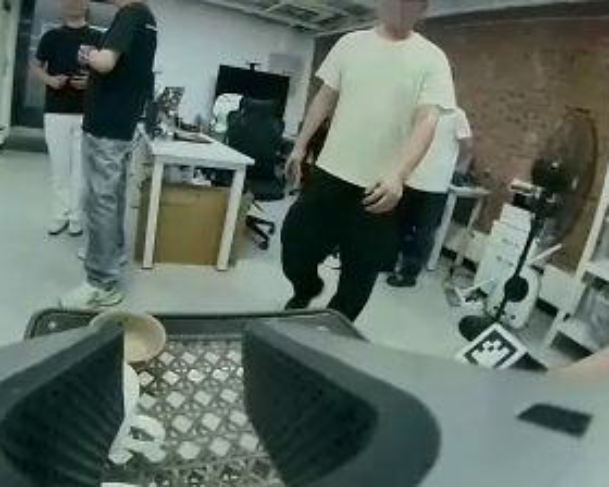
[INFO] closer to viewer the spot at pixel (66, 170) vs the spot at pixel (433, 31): the spot at pixel (66, 170)
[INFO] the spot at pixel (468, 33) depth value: 10.6 ft
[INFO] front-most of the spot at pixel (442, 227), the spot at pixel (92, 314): the spot at pixel (92, 314)
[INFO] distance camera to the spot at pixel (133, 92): 3.9 ft
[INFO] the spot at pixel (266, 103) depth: 9.3 ft
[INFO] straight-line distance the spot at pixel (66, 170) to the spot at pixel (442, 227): 10.1 ft
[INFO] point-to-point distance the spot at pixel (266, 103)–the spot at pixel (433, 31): 7.8 ft
